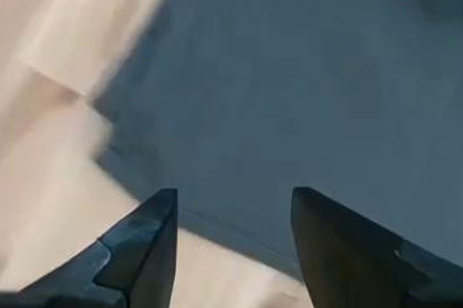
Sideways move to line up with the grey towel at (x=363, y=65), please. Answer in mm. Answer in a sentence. Seen from the wrist camera, the grey towel is offset from the fingertips by 80 millimetres to the right.
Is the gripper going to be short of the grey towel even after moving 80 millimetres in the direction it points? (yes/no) yes
